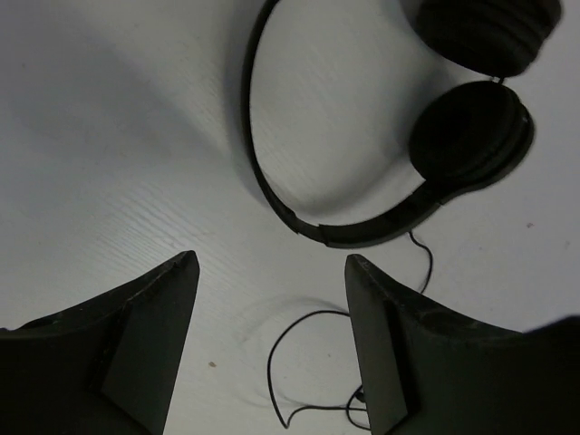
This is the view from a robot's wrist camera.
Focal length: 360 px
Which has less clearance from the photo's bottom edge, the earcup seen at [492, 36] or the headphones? the headphones
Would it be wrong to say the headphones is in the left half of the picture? yes
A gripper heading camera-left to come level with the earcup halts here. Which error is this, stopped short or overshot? overshot
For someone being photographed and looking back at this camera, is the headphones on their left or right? left
